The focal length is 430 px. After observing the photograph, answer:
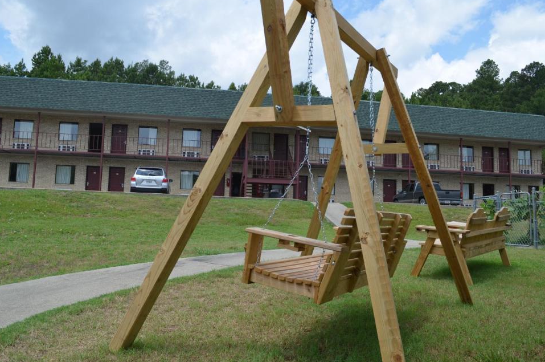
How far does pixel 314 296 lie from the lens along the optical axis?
10.3ft

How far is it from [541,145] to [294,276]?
114 ft

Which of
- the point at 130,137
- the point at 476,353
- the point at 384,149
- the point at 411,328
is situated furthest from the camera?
the point at 130,137

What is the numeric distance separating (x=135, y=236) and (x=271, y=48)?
8593mm

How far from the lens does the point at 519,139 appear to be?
1184 inches

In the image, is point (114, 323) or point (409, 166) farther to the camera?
point (409, 166)

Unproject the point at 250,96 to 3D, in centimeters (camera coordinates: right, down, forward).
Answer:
(-17, -66, 337)

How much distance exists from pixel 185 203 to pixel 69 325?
165 cm

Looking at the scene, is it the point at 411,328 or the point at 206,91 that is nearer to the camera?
the point at 411,328

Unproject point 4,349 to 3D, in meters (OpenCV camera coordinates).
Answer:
(-2.05, 1.29, 3.29)

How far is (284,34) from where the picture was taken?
9.91 feet

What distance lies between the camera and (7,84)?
27.0m

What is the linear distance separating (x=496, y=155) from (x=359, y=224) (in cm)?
3244

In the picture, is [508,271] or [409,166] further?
[409,166]

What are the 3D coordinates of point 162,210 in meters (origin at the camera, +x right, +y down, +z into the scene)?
(-4.18, 1.12, 16.30)

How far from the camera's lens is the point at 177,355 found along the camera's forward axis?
3248mm

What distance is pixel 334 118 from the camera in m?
2.99

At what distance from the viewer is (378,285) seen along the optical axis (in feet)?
8.67

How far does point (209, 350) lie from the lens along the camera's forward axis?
3.35 metres

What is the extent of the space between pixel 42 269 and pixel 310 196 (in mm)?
21983

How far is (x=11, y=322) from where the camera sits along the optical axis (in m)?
3.95

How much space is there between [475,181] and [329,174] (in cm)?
2922

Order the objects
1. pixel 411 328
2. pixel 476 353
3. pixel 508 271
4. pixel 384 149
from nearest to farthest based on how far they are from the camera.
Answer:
pixel 476 353
pixel 411 328
pixel 384 149
pixel 508 271
